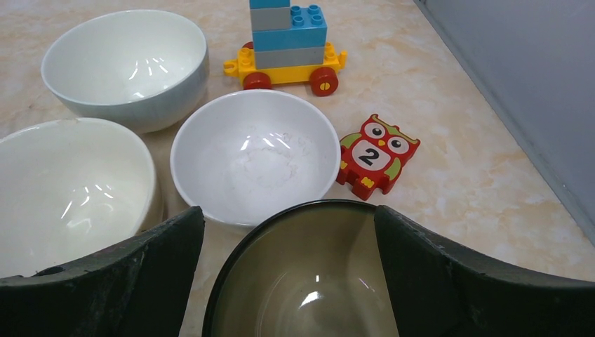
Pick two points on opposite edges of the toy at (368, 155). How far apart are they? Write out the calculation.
Real size: about 5.4 cm
Edges: (342, 138), (399, 175)
Size in pixels = sqrt((399 - 342)^2 + (175 - 138)^2) = 68 px
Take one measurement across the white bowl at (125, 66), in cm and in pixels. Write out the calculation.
Real size: about 11.7 cm
Edges: (41, 71), (208, 71)
Size in pixels = 208 - 41 = 167 px
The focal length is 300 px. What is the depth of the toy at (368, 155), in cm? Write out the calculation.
Depth = focal length * real size / size in pixels = 300 * 5.4 / 68 = 23.8 cm
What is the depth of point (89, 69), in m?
0.251
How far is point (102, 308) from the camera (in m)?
0.069
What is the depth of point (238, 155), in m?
0.246
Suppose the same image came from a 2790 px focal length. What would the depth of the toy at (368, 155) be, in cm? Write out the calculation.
Depth = focal length * real size / size in pixels = 2790 * 5.4 / 68 = 221.6 cm
